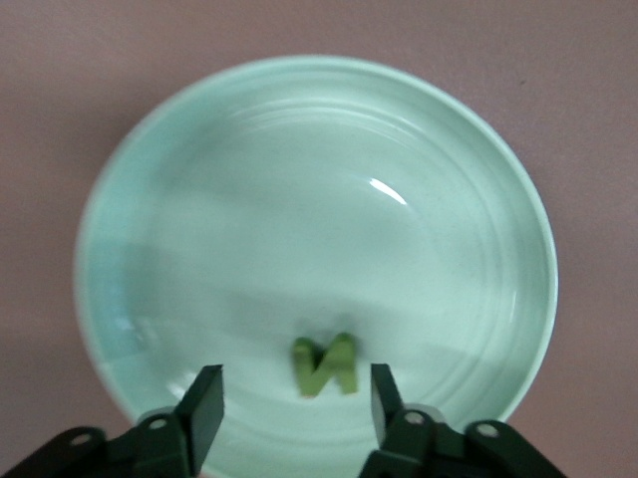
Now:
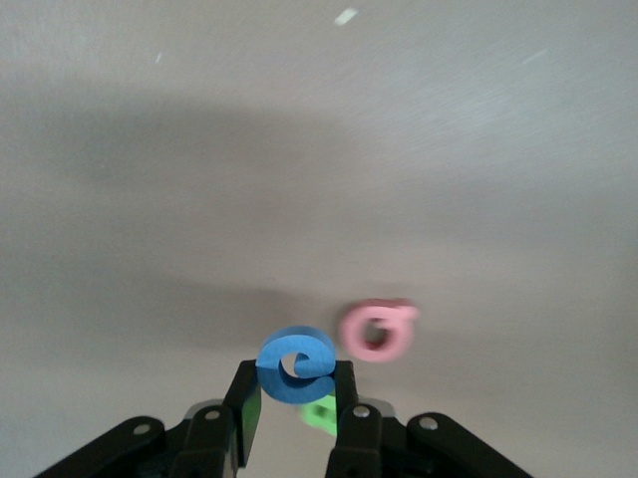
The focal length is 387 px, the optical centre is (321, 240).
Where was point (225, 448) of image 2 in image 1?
on the gripper
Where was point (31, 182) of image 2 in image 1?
out of view
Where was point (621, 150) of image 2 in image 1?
out of view
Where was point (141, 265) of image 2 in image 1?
out of view
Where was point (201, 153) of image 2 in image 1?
out of view
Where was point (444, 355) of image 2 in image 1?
out of view
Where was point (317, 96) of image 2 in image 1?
out of view
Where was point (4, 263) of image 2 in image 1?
out of view
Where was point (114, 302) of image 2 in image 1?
out of view
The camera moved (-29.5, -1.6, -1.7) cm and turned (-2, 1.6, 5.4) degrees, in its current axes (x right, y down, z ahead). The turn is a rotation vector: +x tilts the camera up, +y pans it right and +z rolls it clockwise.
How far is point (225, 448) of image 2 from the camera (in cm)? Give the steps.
In image 1: it moves with the camera, so can't triangulate
Depth ≈ 9.5 cm
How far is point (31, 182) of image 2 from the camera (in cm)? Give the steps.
In image 1: out of view, so can't triangulate
Depth ≈ 17.5 cm
